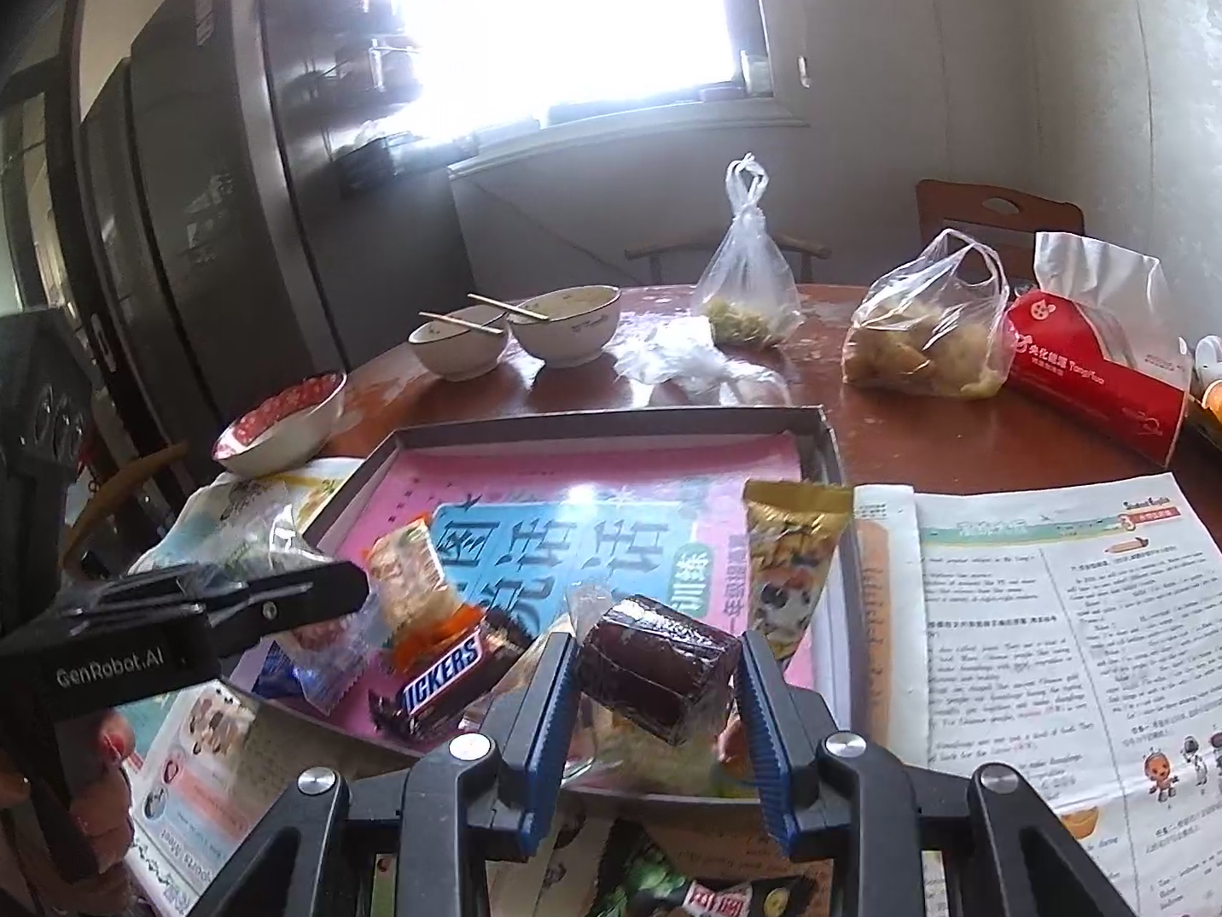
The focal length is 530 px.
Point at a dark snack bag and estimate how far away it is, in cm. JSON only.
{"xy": [658, 667], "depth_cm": 10.2}
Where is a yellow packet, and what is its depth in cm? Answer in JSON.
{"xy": [795, 520], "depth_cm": 17.4}
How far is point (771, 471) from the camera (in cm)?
28.9
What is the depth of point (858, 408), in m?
0.371
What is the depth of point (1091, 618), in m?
0.194
